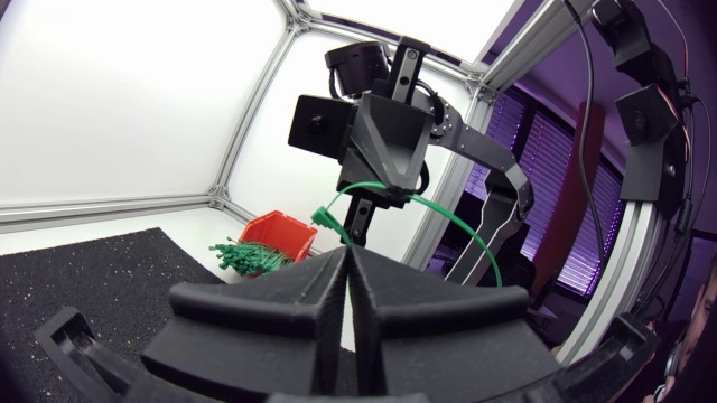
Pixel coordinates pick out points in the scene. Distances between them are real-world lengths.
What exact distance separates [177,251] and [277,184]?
44.8 cm

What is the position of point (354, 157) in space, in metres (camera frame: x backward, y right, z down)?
(-0.150, 0.004, -0.015)

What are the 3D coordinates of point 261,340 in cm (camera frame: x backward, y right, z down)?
(-3.5, -1.5, 2.7)

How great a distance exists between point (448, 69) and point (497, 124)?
2036 millimetres

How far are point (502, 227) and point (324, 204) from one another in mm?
579

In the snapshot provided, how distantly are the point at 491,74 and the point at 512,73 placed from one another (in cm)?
7.6

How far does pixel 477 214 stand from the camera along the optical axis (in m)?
1.649

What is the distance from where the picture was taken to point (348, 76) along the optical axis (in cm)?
23.6

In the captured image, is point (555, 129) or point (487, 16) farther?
point (555, 129)

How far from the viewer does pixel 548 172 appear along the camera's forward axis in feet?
7.079

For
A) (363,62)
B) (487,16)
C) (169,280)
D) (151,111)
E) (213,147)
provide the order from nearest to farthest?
(363,62) → (169,280) → (487,16) → (151,111) → (213,147)

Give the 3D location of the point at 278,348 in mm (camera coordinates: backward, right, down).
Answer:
(-34, -11, 27)

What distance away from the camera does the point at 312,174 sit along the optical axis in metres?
0.841

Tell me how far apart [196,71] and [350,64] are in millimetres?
559

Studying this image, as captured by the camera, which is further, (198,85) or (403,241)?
(403,241)

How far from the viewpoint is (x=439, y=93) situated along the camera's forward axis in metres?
0.775

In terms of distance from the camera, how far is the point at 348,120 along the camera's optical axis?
0.188 m

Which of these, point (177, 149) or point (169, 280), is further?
point (177, 149)

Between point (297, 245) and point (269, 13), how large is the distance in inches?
29.87

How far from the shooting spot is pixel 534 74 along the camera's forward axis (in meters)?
1.886

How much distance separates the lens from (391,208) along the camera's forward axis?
80.3cm

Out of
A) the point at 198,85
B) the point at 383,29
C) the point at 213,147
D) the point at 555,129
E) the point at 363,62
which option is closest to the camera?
the point at 363,62

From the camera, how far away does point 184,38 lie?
0.454 m
